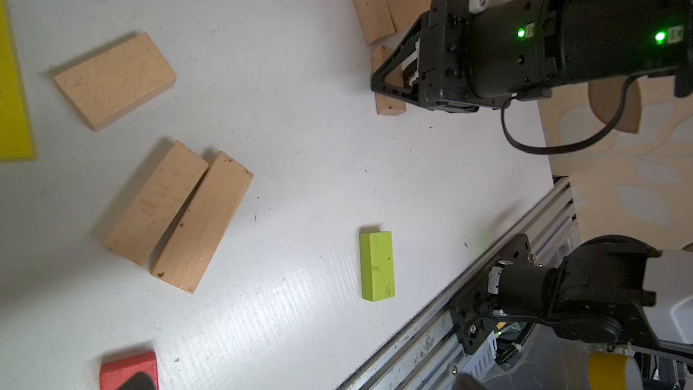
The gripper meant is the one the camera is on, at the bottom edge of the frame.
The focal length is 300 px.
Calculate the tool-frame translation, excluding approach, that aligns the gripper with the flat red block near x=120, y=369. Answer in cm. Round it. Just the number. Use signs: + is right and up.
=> -10, -6
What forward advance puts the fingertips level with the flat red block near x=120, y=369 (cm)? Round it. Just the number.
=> 5
